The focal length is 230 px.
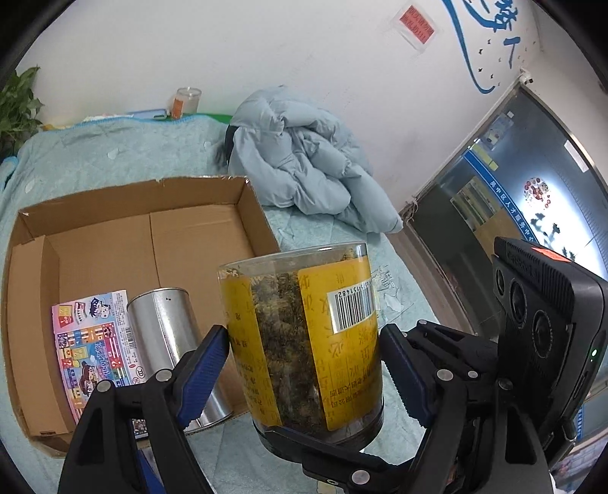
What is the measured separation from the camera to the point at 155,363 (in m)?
0.20

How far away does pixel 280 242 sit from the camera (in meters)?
0.47

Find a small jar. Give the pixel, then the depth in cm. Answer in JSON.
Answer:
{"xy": [186, 101], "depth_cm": 54.2}

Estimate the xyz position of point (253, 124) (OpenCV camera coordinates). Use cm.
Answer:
(-11.4, -31.4, 45.2)

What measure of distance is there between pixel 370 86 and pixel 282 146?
2.697 feet

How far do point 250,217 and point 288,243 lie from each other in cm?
9.9

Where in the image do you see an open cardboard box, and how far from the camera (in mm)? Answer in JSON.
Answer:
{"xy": [133, 236], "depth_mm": 331}

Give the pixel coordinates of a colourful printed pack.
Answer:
(95,342)

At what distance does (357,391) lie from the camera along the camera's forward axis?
0.10 meters

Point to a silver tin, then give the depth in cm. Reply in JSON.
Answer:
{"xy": [167, 334], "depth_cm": 21.6}

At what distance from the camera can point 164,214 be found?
1.235 feet

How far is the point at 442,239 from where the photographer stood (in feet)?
7.54

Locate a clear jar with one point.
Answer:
(304, 304)

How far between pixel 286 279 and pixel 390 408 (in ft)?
1.44

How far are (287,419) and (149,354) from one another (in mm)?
200

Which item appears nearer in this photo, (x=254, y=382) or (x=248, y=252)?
(x=254, y=382)

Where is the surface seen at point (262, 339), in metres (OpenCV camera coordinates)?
(-0.020, 0.035, 0.105)

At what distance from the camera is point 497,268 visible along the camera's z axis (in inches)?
4.19

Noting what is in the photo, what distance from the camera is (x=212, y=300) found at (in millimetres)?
351

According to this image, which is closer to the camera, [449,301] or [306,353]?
[306,353]

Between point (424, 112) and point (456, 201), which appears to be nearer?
point (424, 112)

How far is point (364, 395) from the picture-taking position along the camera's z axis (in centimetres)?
10.5

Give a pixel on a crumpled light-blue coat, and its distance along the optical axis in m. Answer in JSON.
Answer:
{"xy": [304, 163], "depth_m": 0.498}
